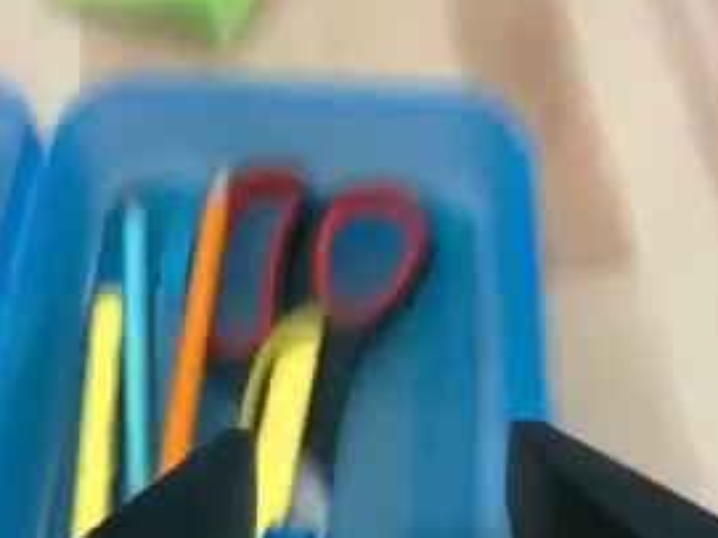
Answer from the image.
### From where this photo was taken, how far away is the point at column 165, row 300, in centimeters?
About 26 cm from the camera.

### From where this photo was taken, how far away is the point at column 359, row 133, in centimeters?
About 28 cm from the camera.

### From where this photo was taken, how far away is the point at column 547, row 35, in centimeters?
About 32 cm from the camera.

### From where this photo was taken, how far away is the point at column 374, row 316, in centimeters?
About 25 cm from the camera.

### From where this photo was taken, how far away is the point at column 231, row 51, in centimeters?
About 31 cm from the camera.

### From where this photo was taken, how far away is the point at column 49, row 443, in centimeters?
About 23 cm from the camera.

